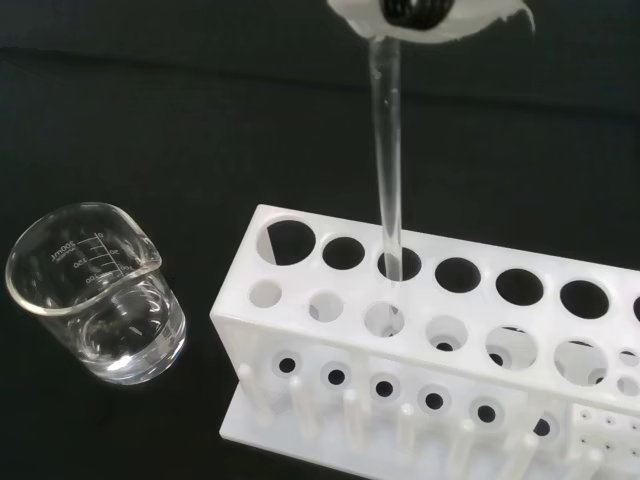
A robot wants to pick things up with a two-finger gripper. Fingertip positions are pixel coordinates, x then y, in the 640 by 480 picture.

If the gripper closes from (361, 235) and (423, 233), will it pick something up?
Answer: Yes

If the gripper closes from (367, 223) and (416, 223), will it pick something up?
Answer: Yes

